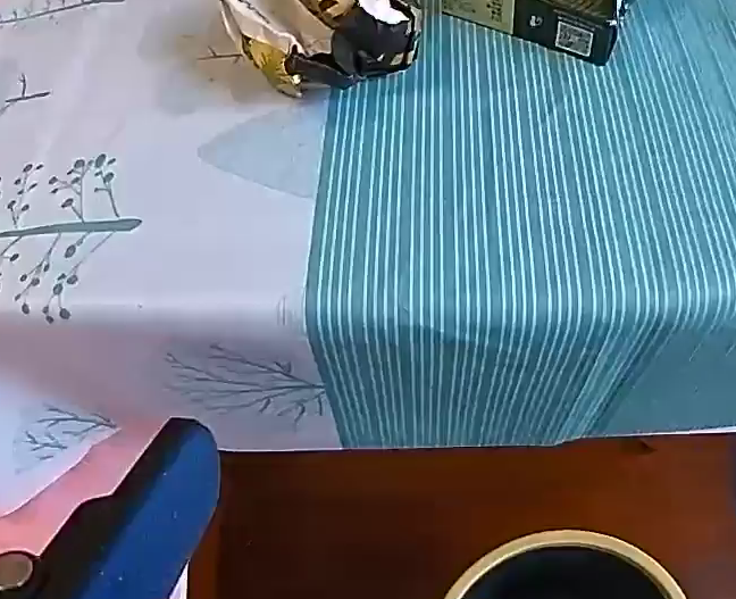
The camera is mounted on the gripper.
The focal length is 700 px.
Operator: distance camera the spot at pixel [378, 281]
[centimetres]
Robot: about 25.7 centimetres
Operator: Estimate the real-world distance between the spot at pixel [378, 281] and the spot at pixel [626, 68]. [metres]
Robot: about 0.161 metres
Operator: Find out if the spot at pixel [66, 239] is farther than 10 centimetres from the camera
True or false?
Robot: true
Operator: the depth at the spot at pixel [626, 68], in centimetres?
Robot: about 30.1 centimetres
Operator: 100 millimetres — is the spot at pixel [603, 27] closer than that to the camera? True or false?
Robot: false
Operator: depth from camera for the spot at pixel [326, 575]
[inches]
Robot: about 31.9 inches
